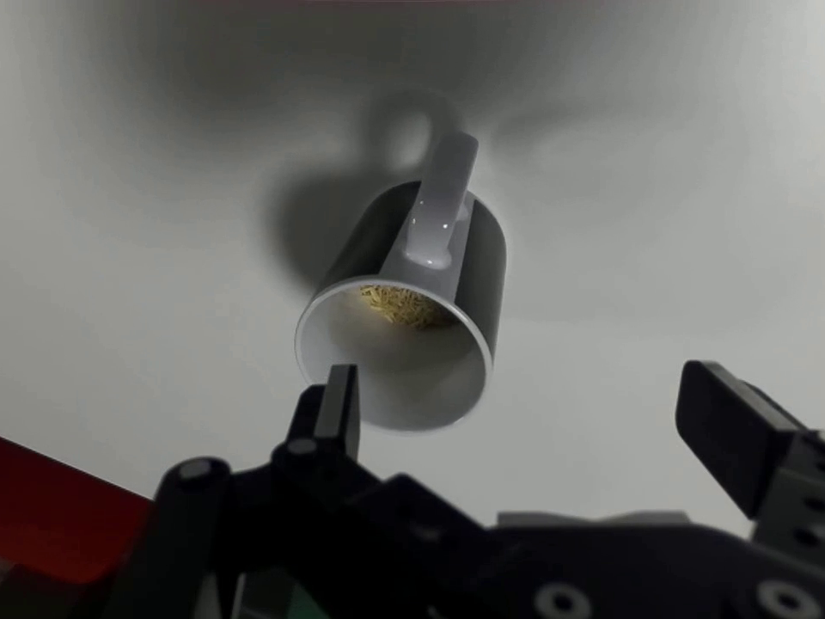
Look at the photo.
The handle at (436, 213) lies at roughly 226 mm from the camera.
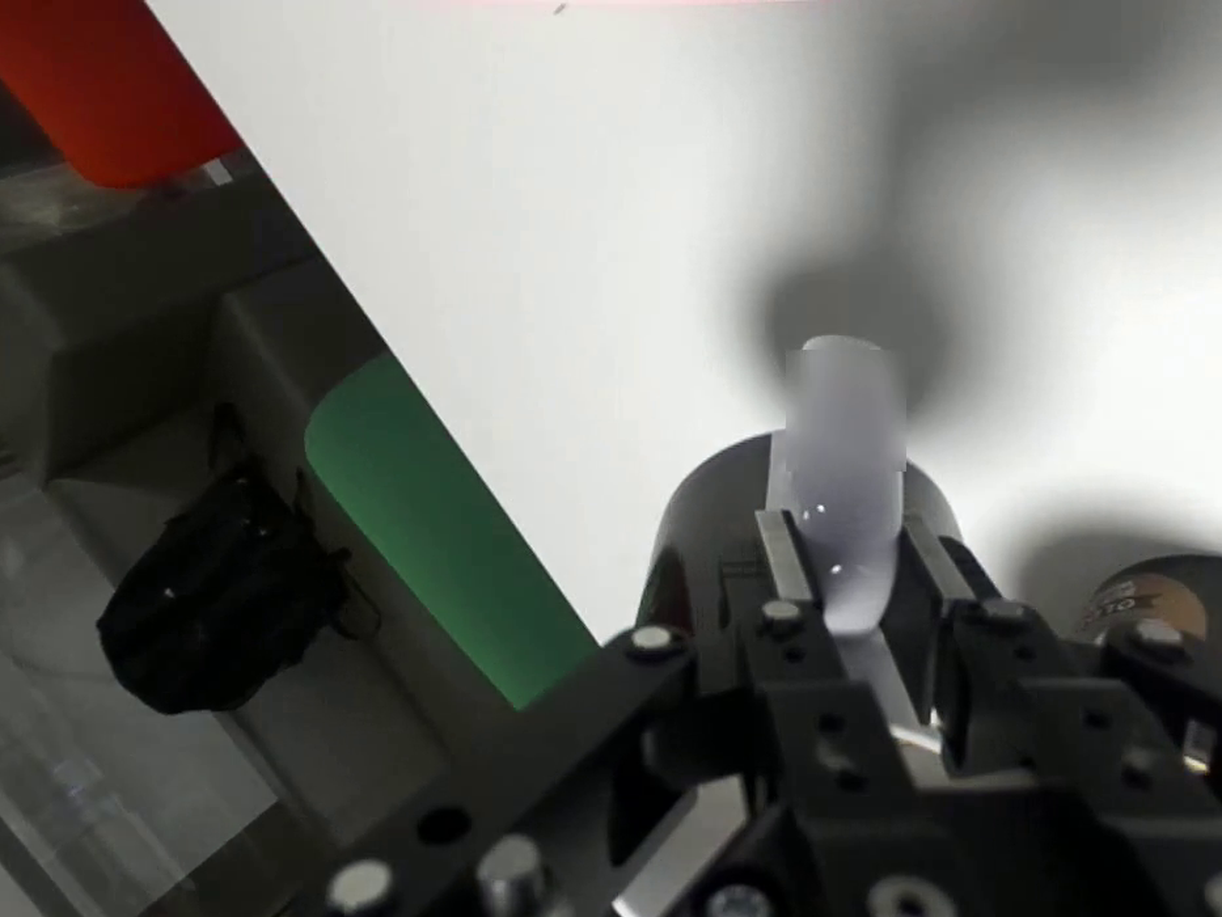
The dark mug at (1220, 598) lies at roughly 280 mm from the camera.
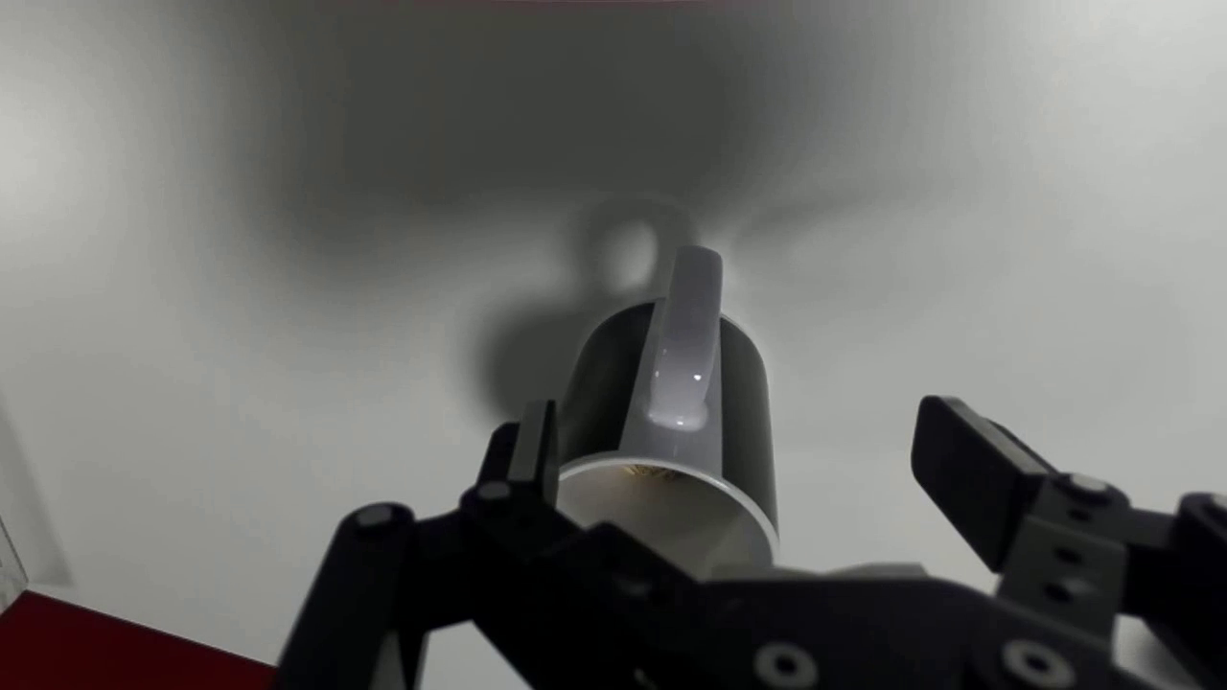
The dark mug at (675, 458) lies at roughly 197 mm from the camera.
